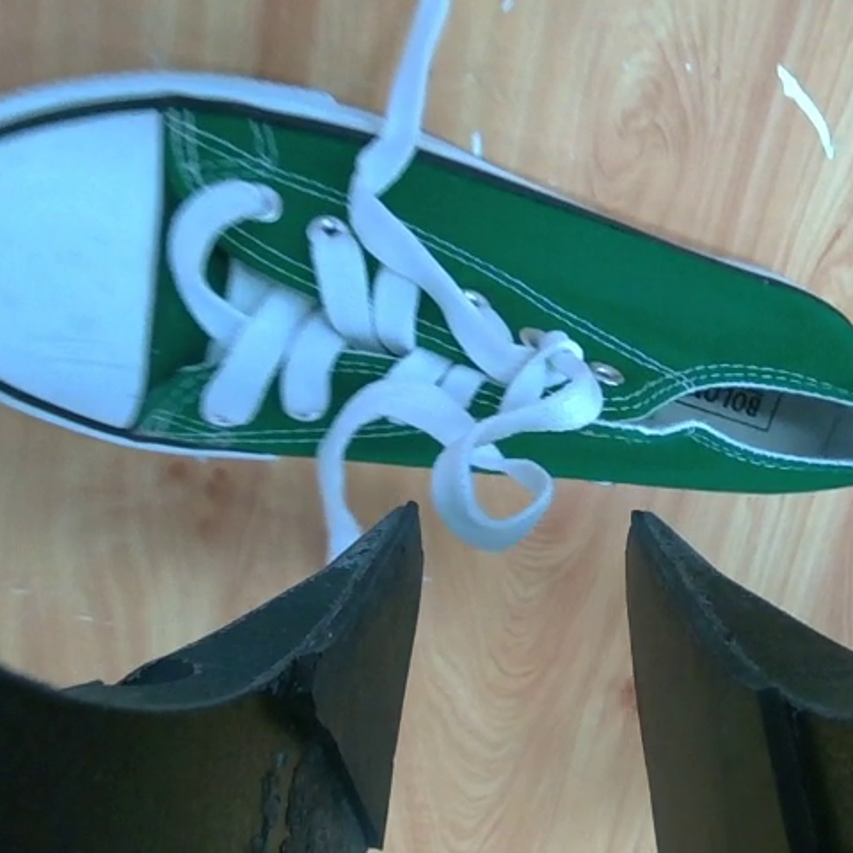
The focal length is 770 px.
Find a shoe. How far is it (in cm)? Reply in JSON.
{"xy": [221, 271], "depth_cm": 16.8}
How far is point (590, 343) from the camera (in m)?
0.18
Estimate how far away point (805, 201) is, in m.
0.25
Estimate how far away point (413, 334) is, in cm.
16.8
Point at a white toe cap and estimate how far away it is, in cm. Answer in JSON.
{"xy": [32, 217], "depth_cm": 15.7}
